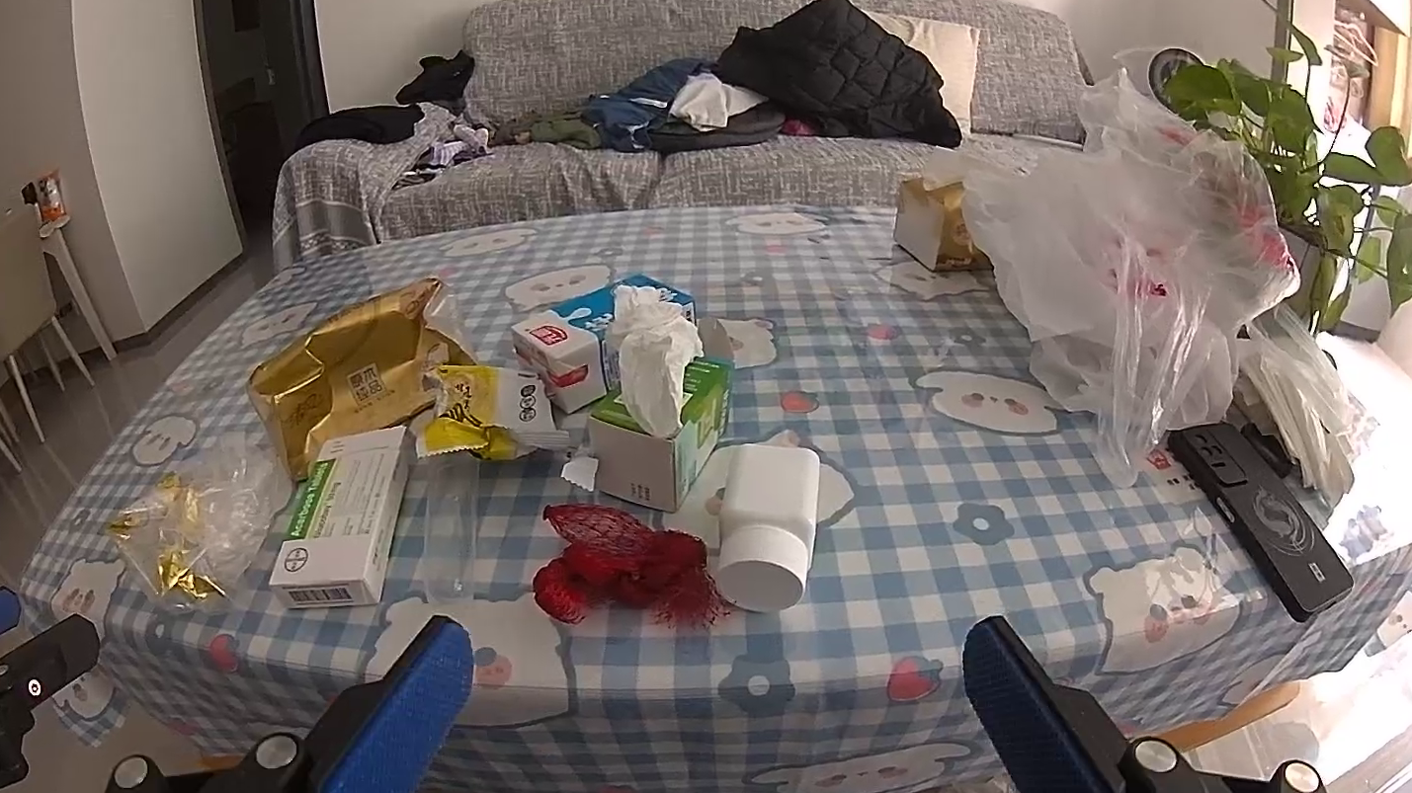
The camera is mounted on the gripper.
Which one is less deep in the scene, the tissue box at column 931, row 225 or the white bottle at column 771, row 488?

the white bottle

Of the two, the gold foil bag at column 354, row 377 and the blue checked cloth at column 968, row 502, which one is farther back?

the gold foil bag

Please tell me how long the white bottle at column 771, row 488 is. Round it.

7 centimeters

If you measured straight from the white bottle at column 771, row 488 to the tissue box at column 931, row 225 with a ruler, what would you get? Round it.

39 centimeters

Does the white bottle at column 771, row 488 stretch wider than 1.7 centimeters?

yes

